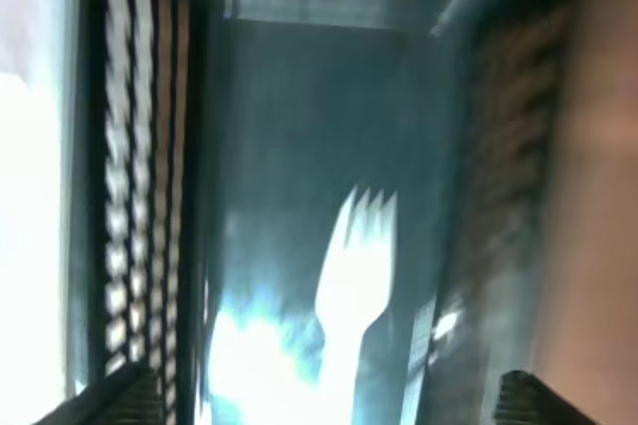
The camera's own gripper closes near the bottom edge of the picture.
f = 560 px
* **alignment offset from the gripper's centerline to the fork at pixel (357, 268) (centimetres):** 1.3 right / 5.1 down
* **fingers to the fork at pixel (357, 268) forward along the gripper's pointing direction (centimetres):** 13.3
